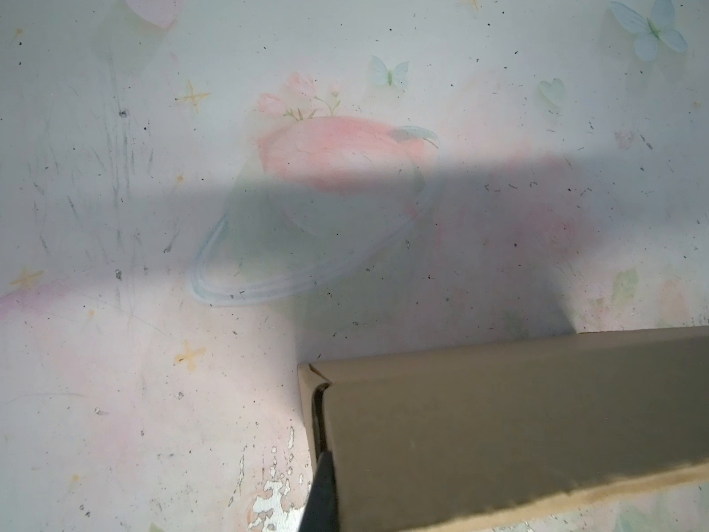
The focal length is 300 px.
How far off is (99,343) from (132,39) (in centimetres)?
26.0

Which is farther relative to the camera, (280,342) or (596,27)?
(596,27)

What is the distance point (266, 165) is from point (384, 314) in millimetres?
172

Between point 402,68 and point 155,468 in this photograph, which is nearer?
point 155,468

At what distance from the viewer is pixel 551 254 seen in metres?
0.337

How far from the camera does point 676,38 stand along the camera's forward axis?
44.4cm

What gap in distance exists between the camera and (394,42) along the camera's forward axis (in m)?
0.345

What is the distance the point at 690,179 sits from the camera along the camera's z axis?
40.3cm

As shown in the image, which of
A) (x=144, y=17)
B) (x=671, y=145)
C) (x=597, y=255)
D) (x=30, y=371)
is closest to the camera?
(x=30, y=371)

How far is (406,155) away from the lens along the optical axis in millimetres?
321

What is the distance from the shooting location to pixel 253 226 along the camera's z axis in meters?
0.271

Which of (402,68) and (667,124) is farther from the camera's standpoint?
(667,124)

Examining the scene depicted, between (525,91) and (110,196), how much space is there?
17.35 inches

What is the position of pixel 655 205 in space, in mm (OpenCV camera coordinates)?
(351, -64, 383)

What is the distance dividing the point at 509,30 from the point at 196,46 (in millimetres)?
348

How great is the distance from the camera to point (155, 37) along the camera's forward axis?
0.940 feet

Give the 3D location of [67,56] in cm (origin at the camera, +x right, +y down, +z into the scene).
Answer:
(-25.5, -17.3, 26.5)

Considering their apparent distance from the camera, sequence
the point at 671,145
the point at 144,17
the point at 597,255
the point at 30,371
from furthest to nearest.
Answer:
the point at 671,145
the point at 597,255
the point at 144,17
the point at 30,371

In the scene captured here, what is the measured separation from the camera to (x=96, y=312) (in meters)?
0.229

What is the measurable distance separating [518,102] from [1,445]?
0.564 m

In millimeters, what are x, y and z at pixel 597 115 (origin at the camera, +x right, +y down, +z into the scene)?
(285, -163, 390)

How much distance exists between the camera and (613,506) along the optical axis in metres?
0.294

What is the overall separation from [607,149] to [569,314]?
0.195 m
